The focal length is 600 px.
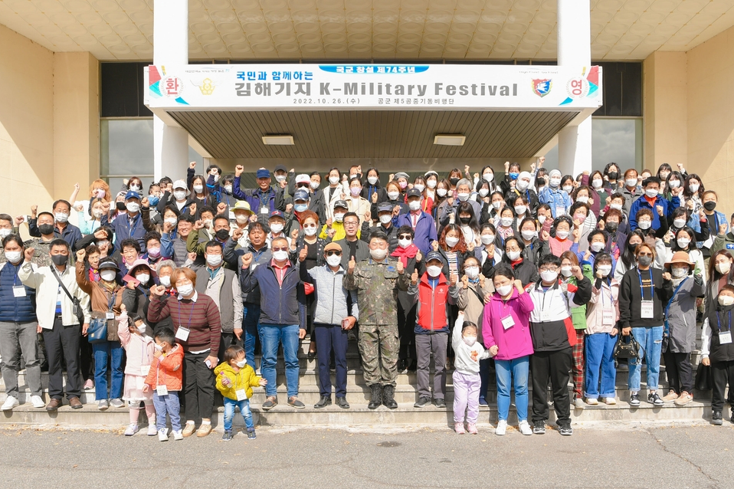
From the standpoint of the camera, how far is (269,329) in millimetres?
7095

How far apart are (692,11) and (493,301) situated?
40.6ft

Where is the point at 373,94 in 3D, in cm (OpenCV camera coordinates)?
(14, -313, 1257)

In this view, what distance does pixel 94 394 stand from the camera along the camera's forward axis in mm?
7440

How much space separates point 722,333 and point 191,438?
20.1 feet

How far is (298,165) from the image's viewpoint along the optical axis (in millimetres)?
18314

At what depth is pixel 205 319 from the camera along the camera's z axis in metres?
6.75

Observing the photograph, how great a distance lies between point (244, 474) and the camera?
213 inches

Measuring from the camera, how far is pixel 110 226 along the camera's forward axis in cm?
918

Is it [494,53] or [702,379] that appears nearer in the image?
[702,379]

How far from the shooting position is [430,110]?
13.1 meters

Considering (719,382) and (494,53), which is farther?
(494,53)

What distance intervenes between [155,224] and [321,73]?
5.13m

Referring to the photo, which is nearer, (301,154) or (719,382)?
(719,382)

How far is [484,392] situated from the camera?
283 inches

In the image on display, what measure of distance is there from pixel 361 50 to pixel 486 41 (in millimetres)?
3553

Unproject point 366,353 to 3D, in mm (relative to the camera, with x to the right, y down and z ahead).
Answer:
(-4, 1284, 7082)

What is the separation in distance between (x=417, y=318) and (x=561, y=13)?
9049 millimetres

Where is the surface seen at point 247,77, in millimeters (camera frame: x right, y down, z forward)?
(-2453, -3427, 12347)

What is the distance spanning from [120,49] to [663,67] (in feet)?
51.6

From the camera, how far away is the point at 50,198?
56.0 feet
